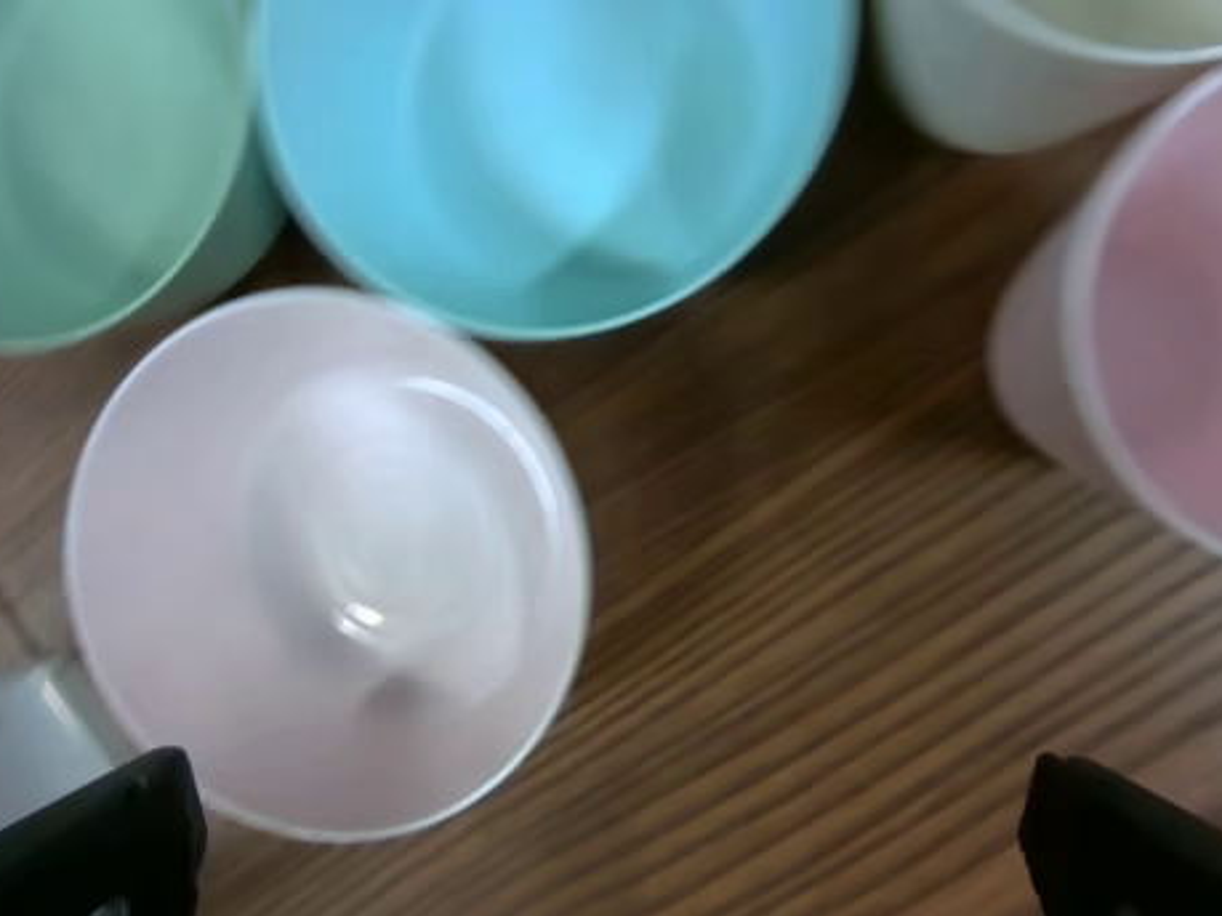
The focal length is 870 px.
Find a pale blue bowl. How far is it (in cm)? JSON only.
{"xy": [544, 150], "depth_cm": 21.5}
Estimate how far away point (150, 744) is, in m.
0.192
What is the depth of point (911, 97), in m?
0.190
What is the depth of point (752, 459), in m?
0.216
